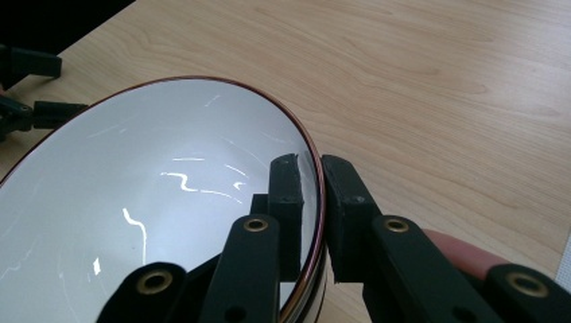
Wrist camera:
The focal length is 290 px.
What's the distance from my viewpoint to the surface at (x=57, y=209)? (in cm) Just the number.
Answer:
14.8
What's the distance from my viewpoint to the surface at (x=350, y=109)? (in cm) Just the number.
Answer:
25.0
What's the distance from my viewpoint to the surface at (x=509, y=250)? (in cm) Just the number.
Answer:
18.0
